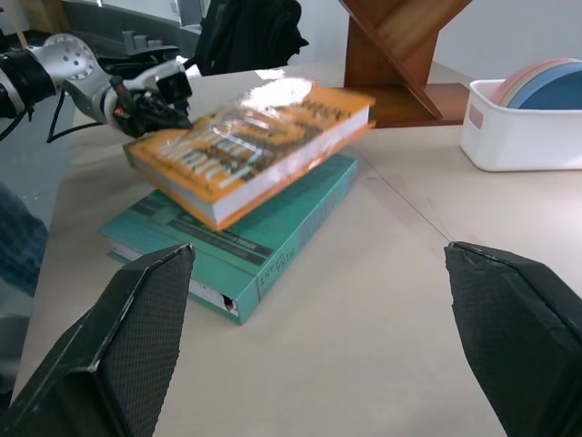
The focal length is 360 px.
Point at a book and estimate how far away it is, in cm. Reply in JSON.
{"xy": [247, 150], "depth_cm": 35.1}
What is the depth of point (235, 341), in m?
0.28
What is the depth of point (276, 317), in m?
0.30
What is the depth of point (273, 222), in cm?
34.6
